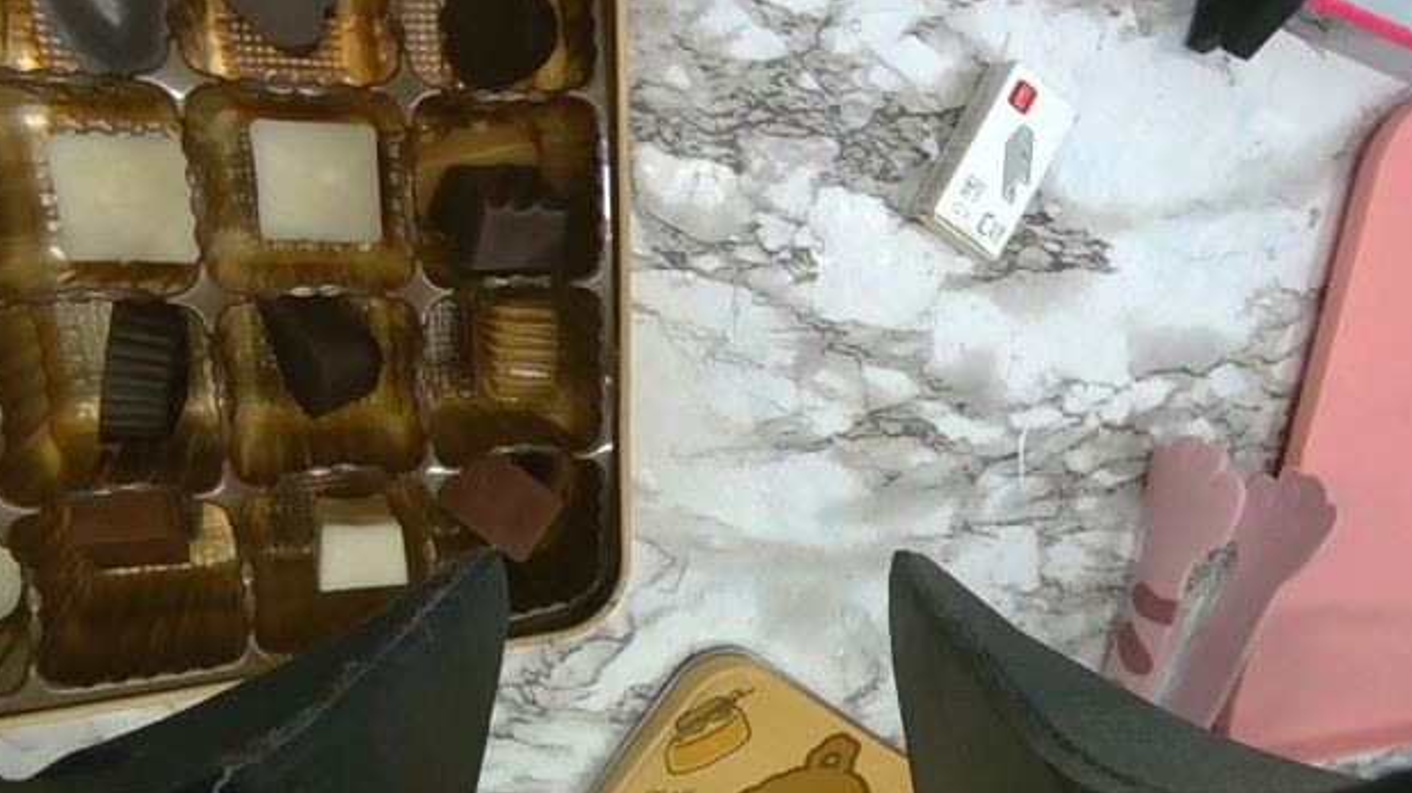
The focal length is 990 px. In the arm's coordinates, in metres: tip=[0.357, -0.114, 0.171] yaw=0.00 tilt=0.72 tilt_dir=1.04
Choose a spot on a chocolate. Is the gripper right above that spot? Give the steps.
Chocolate: pixel (325, 348)
Going straight down, the gripper lands at: (520, 403)
Gap right in the picture ≈ -0.045 m
Gap up in the picture ≈ 0.018 m
Picture right, in the arm's axes = (cos(yaw), sin(yaw)) = (cos(0.00), sin(0.00)) = (1.000, 0.000)
Picture up, in the arm's axes = (-sin(yaw), cos(yaw)) = (0.000, 1.000)
Move = gap right · picture right + gap up · picture up = -0.045 · (1.000, 0.000) + 0.018 · (0.000, 1.000) = (-0.045, 0.018) m
Goal = tip + move = (0.357, -0.114) + (-0.045, 0.018) = (0.312, -0.096) m
Distance to move = √((-0.045)² + 0.018²) = 0.048 m
Lined up (within 0.02 m)? 0.048 ≥ 0.02, so no
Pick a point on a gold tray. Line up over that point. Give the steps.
Gold tray: pixel (124, 638)
Going straight down, the gripper lands at: (520, 403)
Gap right in the picture ≈ -0.096 m
Gap up in the picture ≈ -0.045 m
Picture right, in the arm's axes = (cos(yaw), sin(yaw)) = (cos(0.00), sin(0.00)) = (1.000, 0.000)
Picture up, in the arm's axes = (-sin(yaw), cos(yaw)) = (0.000, 1.000)
Move = gap right · picture right + gap up · picture up = -0.096 · (1.000, 0.000) + (-0.045) · (0.000, 1.000) = (-0.096, -0.045) m
Goal = tip + move = (0.357, -0.114) + (-0.096, -0.045) = (0.261, -0.159) m
Distance to move = √((-0.096)² + (-0.045)²) = 0.106 m
Already lined up (within 0.02 m)? 0.106 ≥ 0.02, so no
